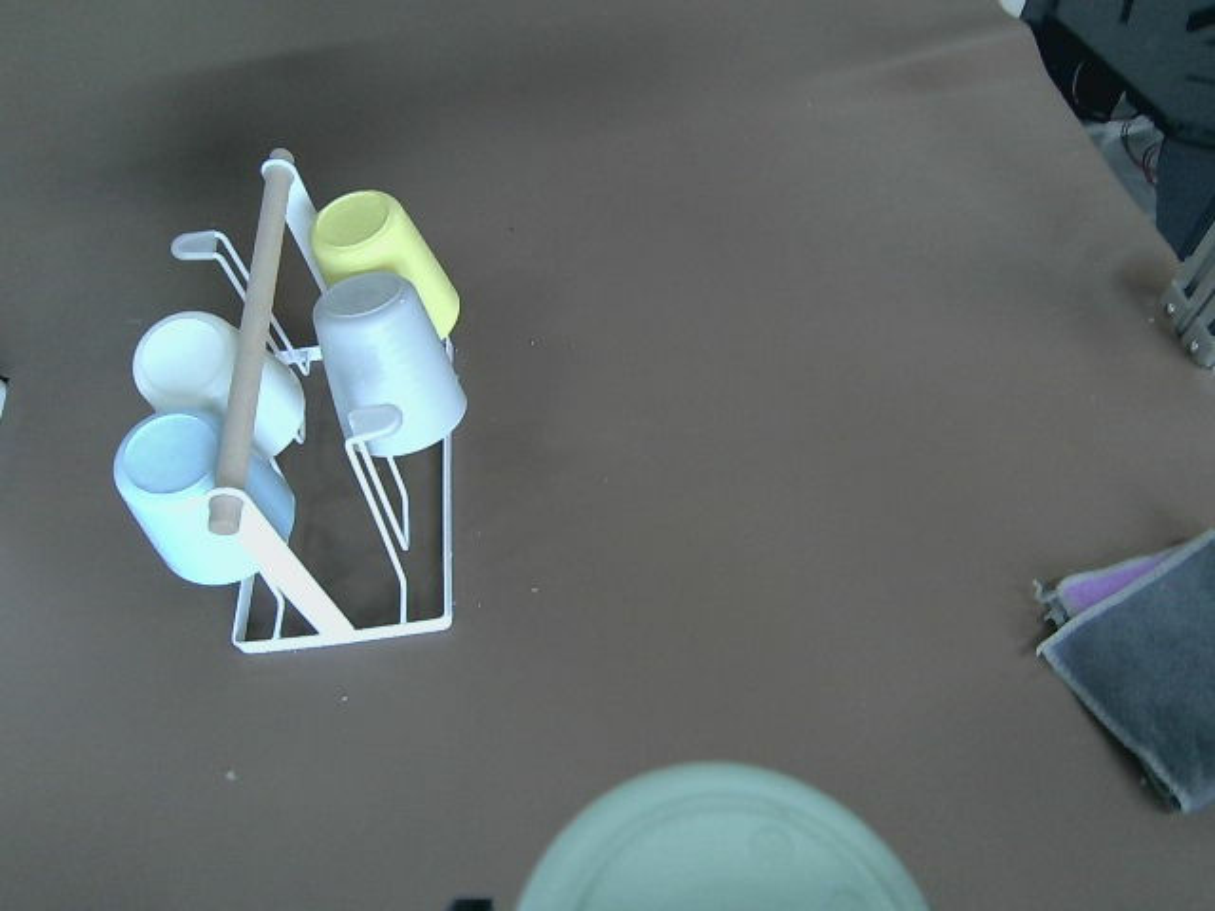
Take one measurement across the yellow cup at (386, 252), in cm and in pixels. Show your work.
Real span ≈ 8.9 cm
Endpoints: (318, 220), (453, 285)
Span in the image = √((453 − 318)² + (285 − 220)²) = 150 px
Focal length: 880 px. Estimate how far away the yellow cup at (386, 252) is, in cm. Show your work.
Depth = focal length × real span ÷ span in the image = 880 × 8.9 ÷ 150 = 52.2 cm
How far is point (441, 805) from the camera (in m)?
0.482
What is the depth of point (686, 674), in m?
0.511
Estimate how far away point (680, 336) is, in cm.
64.7
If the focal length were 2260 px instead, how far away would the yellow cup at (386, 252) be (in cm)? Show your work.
Depth = focal length × real span ÷ span in the image = 2260 × 8.9 ÷ 150 = 134.1 cm
